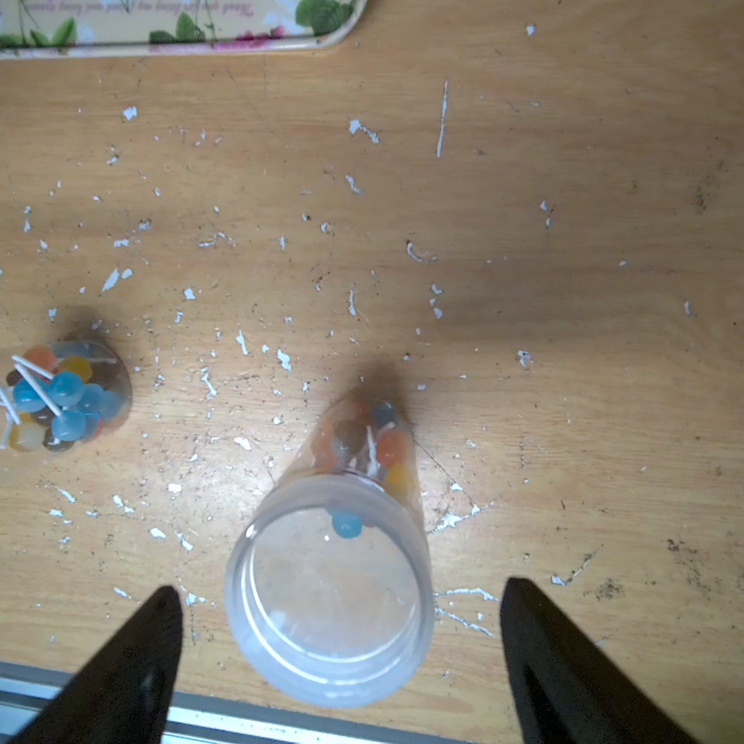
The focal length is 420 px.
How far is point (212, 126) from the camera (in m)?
0.211
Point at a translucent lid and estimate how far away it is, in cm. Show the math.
Location: (358, 631)
Edges: (225, 591), (431, 591)
Size in the image = 431 - 225 = 206 px
Actual size ≈ 5.6 cm
Depth = focal length · actual size / size in the image = 420 · 5.6 / 206 = 11.4 cm
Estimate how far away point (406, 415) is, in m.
0.216
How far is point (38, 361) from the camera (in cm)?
19.9
